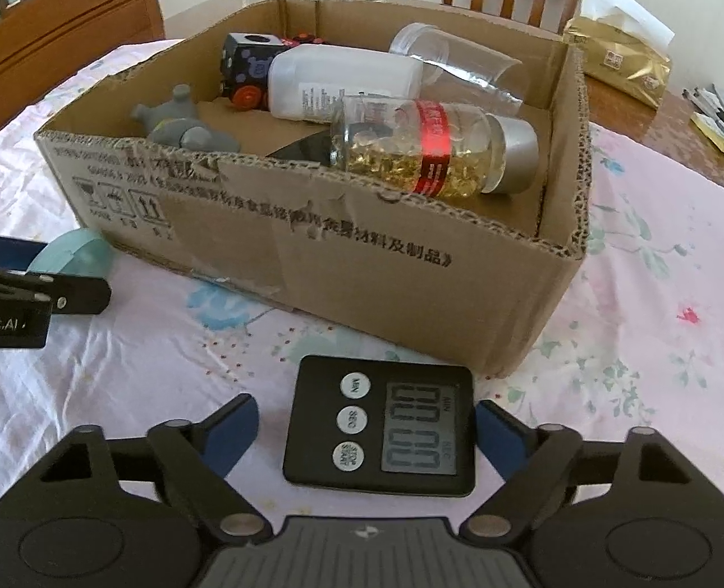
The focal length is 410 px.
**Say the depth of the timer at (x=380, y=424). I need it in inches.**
Roughly 5.8 in.

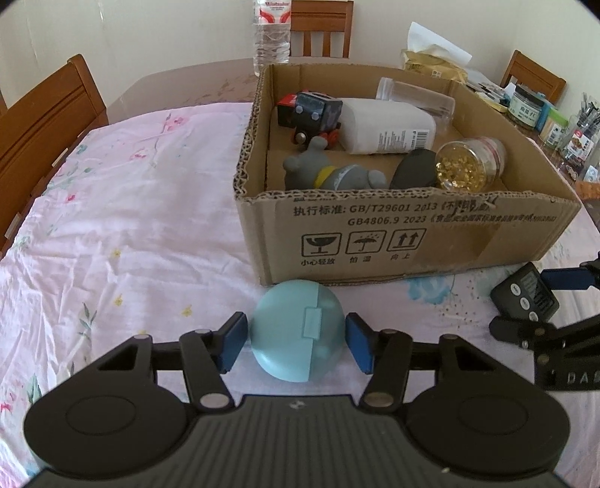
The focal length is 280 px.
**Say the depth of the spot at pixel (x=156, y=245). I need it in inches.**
Roughly 7.6 in.

